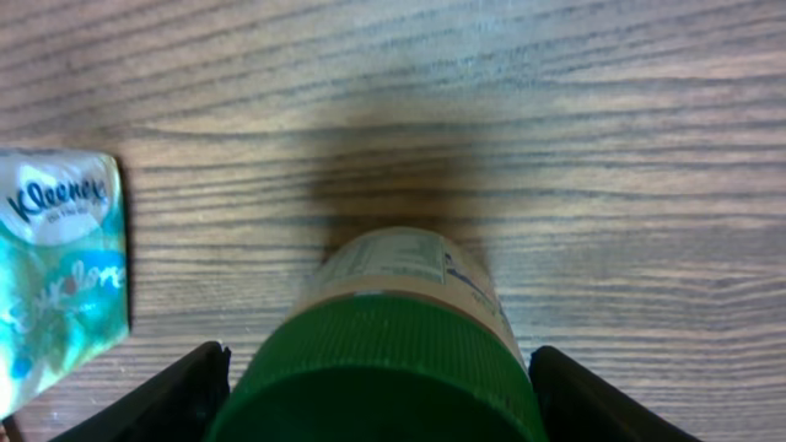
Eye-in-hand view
Input: Report the distance the teal packet at column 64, row 306 lies ahead of the fingertips along the gripper's heading. Report lengths in meters. Answer in JSON.
Output: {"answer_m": 0.031}
Input: up or down in the picture so the gripper points at the green-lidded jar at column 388, row 364
Answer in JSON.
Output: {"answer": "up"}
Input: Lateral offset, tool tip to the teal packet at column 64, row 306? Report lengths in meters. Answer in JSON. Positive means right.
Output: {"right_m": -0.105}
